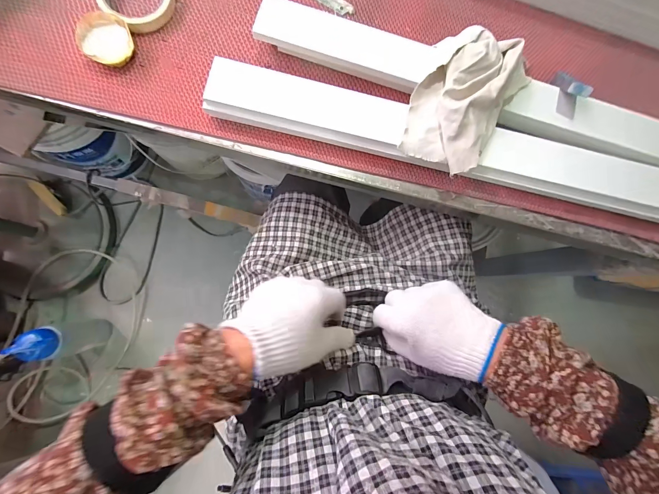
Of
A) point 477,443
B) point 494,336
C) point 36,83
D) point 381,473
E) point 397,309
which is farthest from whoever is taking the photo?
point 36,83

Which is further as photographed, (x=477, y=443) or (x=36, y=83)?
(x=36, y=83)

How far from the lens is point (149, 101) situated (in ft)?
1.269

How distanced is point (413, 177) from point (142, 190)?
0.805m

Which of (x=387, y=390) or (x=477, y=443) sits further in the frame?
(x=387, y=390)

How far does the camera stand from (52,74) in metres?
0.375

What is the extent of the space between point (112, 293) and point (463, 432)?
1125 mm

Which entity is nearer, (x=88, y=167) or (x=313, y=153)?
(x=313, y=153)

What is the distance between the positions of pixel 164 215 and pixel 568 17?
1131mm

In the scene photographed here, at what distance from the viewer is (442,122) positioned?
36.8 centimetres

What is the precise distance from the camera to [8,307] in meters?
0.931

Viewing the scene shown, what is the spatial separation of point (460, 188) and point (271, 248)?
0.956 feet

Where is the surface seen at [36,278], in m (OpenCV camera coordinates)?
(-0.909, 0.099, 0.909)

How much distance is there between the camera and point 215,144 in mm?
390

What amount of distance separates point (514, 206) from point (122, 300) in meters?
1.138

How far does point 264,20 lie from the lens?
377 mm

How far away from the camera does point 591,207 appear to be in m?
0.408

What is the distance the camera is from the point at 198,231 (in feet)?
3.490

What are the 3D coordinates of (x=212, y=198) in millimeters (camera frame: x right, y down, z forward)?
(-432, -179, 1083)

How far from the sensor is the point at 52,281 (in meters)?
0.925

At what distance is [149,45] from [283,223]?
0.297m

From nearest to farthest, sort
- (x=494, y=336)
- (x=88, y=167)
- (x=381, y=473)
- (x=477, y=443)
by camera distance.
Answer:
(x=381, y=473) < (x=477, y=443) < (x=494, y=336) < (x=88, y=167)

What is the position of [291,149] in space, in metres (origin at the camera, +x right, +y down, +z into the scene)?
(-0.052, -0.132, 0.396)
